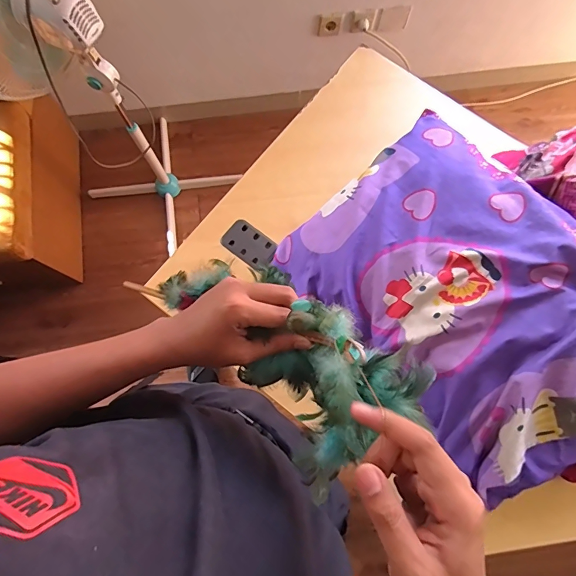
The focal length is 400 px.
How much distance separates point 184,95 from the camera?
1555 millimetres

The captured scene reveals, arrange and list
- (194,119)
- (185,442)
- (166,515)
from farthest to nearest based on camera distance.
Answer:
(194,119), (185,442), (166,515)

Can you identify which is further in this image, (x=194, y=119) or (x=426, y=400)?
(x=194, y=119)

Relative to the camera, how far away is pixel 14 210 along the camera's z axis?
1.167 metres

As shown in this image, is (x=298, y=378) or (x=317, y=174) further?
(x=317, y=174)

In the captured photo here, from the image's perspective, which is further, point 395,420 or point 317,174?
point 317,174

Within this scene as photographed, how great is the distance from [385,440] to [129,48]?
1502 millimetres

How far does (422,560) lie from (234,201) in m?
0.710

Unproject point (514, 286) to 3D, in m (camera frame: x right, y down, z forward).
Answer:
(0.347, -0.002, 0.622)

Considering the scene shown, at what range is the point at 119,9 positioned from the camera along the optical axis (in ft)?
3.952

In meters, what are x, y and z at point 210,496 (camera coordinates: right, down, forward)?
(-0.053, 0.142, 0.276)

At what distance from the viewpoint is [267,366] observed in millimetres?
388

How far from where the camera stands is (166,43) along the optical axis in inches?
53.83

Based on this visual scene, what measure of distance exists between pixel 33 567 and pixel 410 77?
105.1cm

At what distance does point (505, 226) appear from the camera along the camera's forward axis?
25.48 inches

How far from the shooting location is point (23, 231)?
1197 mm

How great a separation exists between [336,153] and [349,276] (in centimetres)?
34.4

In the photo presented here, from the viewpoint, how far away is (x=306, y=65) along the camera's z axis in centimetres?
147.8

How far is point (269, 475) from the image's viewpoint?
36.7 centimetres

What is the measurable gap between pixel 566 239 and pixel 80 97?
1686mm

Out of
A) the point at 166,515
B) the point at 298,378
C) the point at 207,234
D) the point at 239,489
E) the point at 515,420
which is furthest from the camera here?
the point at 207,234

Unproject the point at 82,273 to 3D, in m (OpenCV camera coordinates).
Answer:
(-0.782, -0.055, 1.540)

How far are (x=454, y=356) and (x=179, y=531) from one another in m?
0.512
